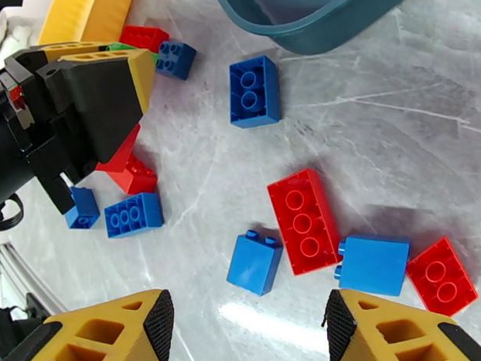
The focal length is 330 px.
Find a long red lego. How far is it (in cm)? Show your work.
Pixel: (305, 220)
Edges: (281, 228), (331, 213)
Apparent size = sqrt((331 - 281)**2 + (228 - 213)**2) = 52 px
Actual size ~ 3.5 cm
Distance = focal length * actual size / apparent size = 330 * 3.5 / 52 = 22.2 cm
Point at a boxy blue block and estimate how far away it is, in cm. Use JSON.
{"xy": [82, 217], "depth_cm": 32.6}
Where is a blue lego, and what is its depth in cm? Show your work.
Pixel: (256, 257)
Edges: (232, 255), (277, 269)
Apparent size = sqrt((277 - 232)**2 + (269 - 255)**2) = 47 px
Actual size ~ 3.4 cm
Distance = focal length * actual size / apparent size = 330 * 3.4 / 47 = 23.9 cm
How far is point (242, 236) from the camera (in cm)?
23.1
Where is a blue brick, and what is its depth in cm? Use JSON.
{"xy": [136, 215], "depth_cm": 28.7}
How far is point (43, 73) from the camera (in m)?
0.131
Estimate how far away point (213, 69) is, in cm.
29.0
